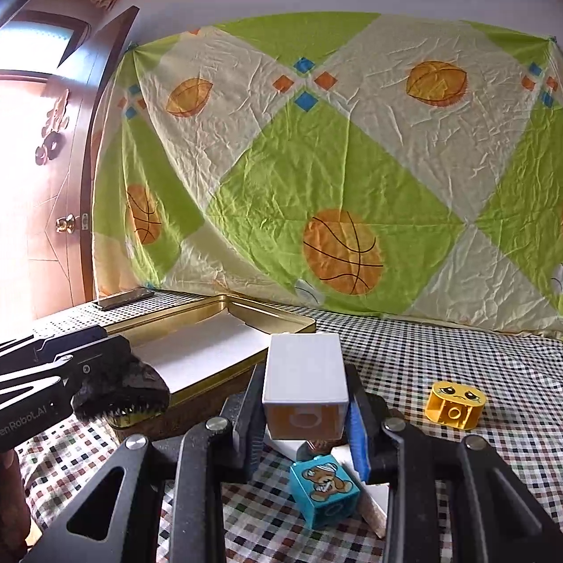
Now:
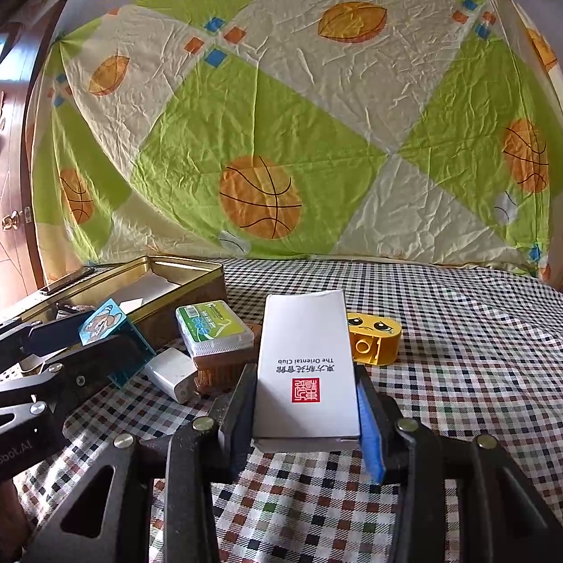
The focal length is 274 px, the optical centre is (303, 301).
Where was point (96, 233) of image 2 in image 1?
[160, 257]
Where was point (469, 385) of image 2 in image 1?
[533, 447]
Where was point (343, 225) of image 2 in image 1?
[420, 289]
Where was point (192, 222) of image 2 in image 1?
[269, 265]
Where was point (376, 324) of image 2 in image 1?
[466, 394]
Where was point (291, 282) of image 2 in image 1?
[370, 341]
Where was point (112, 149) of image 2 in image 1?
[188, 176]
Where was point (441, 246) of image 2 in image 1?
[502, 314]
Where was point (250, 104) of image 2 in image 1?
[341, 156]
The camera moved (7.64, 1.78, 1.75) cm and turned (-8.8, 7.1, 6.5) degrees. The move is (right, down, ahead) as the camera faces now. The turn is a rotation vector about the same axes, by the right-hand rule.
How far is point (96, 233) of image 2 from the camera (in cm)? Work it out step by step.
Same point in image 1: (160, 257)
Lens distortion: too large to triangulate
Depth ≈ 52.0 cm
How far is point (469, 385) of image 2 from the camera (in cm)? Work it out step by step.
Same point in image 1: (533, 447)
Lens distortion: too large to triangulate
Depth ≈ 19.7 cm
